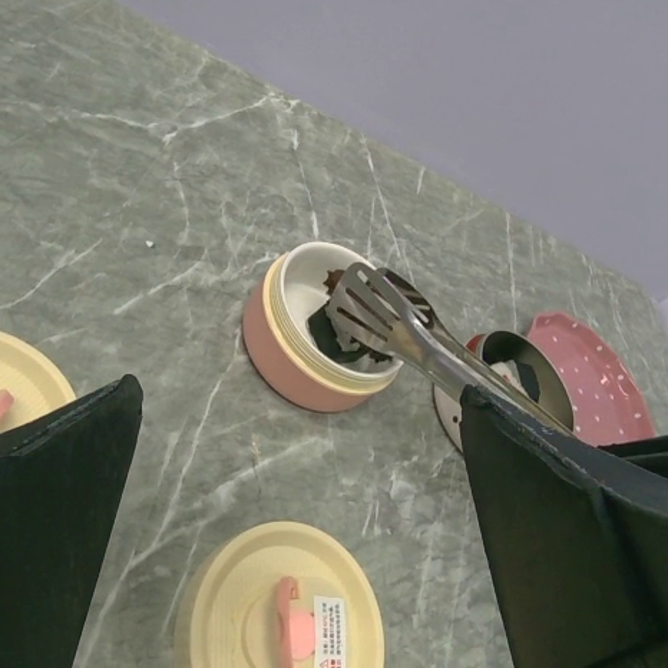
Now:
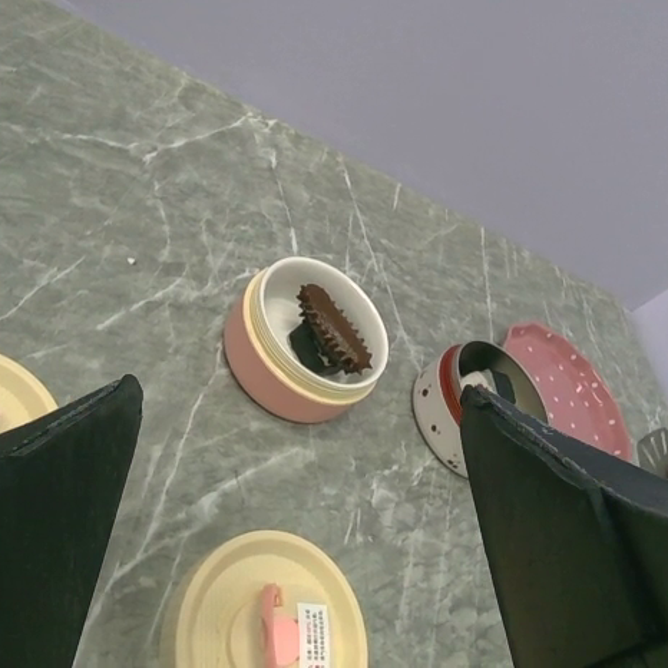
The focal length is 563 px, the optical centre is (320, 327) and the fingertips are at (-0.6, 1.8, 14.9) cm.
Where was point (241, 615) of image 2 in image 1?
[256, 607]
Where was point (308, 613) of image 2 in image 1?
[325, 606]
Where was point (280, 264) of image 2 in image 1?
[300, 249]
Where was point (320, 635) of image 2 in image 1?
[336, 629]
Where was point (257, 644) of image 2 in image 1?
[272, 637]
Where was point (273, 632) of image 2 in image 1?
[288, 626]
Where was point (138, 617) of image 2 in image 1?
[153, 606]
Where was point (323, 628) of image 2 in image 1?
[339, 622]
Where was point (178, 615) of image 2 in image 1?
[193, 606]
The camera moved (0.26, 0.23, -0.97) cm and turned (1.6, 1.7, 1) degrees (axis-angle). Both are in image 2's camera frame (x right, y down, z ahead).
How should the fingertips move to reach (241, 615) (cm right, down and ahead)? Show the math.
In image 1: (256, 607)
Lens distortion: small
Corrected for the turn = (256, 607) rotated by (-1.6, -1.7, -1) degrees = (243, 629)
Shift in y = 629 − 615 = 14 px
Pixels from centre = 629 − 327 = 302 px
Depth = (focal length × move down − pixels from centre × move ahead) / shift = (563 × 0.23 − 302 × (-0.97)) / 14 = (129.49 − (-292.94)) / 14 = 422.43 / 14 = 30.2 cm
Right of the camera = (x − centre x) × depth / focal length = (241 − 320) × 30.2 / 563 = -4.2 cm
Down from the camera = (y − centre y) × depth / focal length = (615 − 327) × 30.2 / 563 = 15.4 cm
Offset = (right, down, depth) − fingertips = (-4.2, 15.4, 30.2) − (-0.6, 1.8, 14.9) = (-3.6, 13.6, 15.3) cm
Between the fingers? no
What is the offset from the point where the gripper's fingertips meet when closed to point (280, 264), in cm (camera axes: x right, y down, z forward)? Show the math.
In image 1: (300, 249)
Lens distortion: small
Corrected for the turn = (300, 249) rotated by (-1.6, -1.7, -1) degrees = (282, 265)
Shift in x = 282 − 280 = 2 px, too small to triangulate
Depth ≈ 39.9 cm
Right of the camera = (x − centre x) × depth / focal length = (280 − 320) × 39.9 / 563 = -2.8 cm
Down from the camera = (y − centre y) × depth / focal length = (264 − 327) × 39.9 / 563 = -4.5 cm
Offset = (right, down, depth) − fingertips = (-2.8, -4.5, 39.9) − (-0.6, 1.8, 14.9) = (-2.2, -6.3, 25.0) cm
Between the fingers? no
